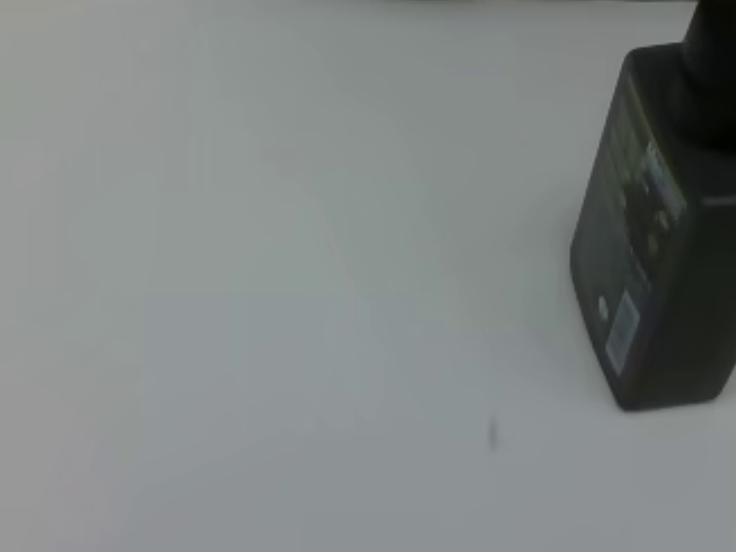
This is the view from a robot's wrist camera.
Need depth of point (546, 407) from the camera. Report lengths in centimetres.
44.0 cm.
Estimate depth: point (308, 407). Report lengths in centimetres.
43.4 cm.
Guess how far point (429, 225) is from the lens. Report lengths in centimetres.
48.6 cm.
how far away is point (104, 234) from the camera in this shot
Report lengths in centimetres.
47.4 cm.
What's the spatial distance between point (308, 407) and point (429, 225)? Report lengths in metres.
0.089 m.
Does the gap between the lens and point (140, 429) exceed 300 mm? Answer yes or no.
Yes.
